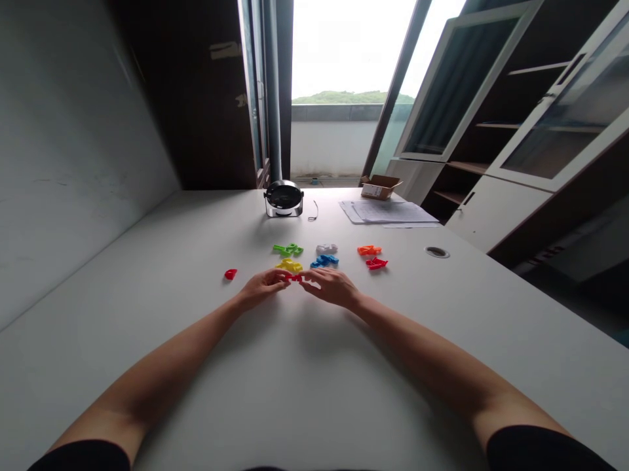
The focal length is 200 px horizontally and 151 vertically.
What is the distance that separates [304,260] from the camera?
1.991ft

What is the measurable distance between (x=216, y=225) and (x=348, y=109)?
9.170ft

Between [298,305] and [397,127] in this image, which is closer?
[298,305]

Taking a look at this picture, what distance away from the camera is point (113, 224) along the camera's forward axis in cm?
60.6

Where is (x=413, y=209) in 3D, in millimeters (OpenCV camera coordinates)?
(424, -151, 975)

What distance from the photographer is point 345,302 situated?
0.433 meters

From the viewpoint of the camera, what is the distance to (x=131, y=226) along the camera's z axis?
69.3 cm

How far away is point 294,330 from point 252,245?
15.06 inches

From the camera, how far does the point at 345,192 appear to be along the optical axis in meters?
1.141

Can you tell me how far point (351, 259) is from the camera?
635 mm

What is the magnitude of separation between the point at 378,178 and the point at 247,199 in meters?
0.661

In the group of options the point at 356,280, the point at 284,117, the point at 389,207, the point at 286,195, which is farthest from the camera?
the point at 284,117

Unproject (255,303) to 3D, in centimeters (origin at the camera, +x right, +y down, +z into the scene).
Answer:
(-12.4, 18.9, 41.5)

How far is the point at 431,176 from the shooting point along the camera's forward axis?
2006 millimetres

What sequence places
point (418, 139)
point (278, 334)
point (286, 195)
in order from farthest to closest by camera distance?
point (418, 139) → point (286, 195) → point (278, 334)

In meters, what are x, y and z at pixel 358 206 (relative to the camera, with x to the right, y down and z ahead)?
(0.191, -0.173, 0.960)

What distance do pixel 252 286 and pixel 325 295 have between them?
157 mm

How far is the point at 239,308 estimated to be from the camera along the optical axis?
39.1 centimetres

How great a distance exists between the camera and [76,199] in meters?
0.481

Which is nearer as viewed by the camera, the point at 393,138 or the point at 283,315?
the point at 283,315

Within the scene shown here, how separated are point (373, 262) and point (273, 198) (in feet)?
1.455

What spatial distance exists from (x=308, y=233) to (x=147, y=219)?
67.4 centimetres

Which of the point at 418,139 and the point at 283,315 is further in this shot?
the point at 418,139
